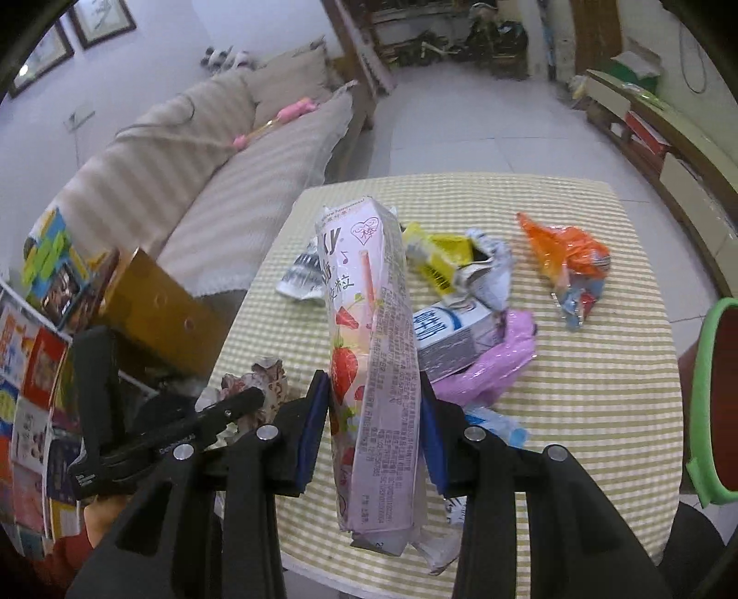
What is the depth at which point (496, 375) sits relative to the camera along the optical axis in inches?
7.30

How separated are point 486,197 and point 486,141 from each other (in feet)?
4.188

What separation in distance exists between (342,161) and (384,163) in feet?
1.314

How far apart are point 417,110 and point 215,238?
6.155 feet

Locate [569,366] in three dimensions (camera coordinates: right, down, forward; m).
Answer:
(0.179, 0.050, 0.205)

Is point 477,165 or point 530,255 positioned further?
point 477,165

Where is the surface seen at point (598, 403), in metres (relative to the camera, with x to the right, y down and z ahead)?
(0.200, 0.082, 0.177)

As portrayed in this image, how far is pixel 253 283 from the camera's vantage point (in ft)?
1.264

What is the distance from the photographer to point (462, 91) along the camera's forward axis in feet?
5.970

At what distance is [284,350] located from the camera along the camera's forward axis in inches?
12.09

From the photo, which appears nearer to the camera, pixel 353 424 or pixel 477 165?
pixel 353 424

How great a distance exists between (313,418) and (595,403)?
0.237 metres

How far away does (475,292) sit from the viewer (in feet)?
0.726

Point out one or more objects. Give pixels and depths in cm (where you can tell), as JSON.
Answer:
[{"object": "tall pink strawberry snack box", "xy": [374, 369], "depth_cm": 9.7}, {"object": "green-rimmed bin", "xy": [711, 401]}, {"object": "orange wrapper", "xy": [568, 258], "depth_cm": 21.1}]

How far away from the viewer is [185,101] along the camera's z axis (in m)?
0.784

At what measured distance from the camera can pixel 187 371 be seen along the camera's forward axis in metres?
0.388

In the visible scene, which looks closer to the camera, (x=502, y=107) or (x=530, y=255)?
(x=530, y=255)

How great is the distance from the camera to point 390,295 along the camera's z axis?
11.5 cm
